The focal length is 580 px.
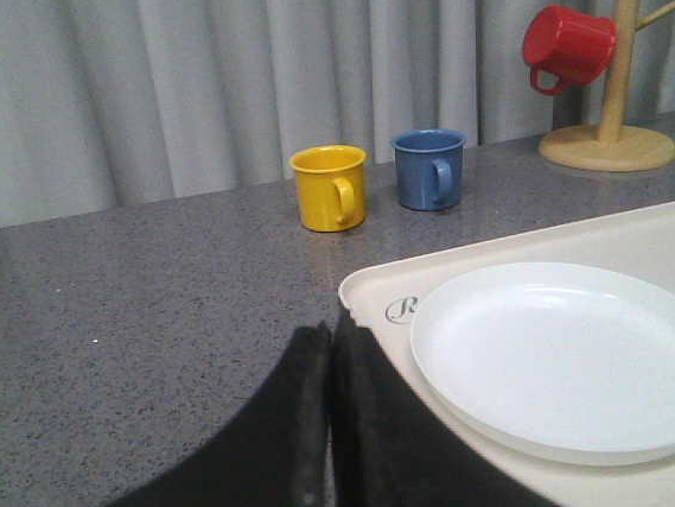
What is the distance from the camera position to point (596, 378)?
0.354m

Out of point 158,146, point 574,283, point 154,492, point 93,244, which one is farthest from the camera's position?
point 158,146

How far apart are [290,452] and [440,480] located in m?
0.018

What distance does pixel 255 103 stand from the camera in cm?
70.0

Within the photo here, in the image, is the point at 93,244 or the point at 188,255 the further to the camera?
the point at 93,244

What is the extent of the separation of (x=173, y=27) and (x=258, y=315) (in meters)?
0.356

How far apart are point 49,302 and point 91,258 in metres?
0.081

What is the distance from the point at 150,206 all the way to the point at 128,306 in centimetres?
24.0

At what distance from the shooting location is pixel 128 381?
1.296ft

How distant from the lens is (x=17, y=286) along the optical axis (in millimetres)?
534

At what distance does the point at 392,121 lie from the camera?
743 mm

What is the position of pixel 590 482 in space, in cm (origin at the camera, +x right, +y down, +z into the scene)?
(12.4, 11.2, 29.1)

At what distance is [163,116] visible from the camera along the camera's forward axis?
66.3 centimetres

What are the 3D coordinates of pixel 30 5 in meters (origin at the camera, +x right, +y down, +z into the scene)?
(-0.306, -0.247, 0.577)

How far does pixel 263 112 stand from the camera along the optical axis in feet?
2.321

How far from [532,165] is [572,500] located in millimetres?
492

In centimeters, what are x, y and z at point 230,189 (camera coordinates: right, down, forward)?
(-13.3, -8.0, 72.0)

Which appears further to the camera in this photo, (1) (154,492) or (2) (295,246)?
(2) (295,246)

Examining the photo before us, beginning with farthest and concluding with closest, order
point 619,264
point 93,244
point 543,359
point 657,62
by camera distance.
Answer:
point 657,62 → point 93,244 → point 619,264 → point 543,359

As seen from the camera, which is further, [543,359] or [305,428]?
[543,359]

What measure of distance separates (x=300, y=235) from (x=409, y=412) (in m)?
0.502

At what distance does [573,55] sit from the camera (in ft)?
2.057

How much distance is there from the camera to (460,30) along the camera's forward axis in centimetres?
72.2
